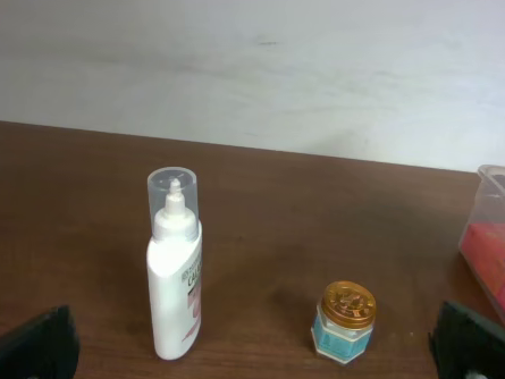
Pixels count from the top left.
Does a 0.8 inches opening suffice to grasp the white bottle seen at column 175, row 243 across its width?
no
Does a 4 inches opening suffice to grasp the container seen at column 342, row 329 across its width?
yes
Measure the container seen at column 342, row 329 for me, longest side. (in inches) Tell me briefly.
Roughly 2.4 inches.
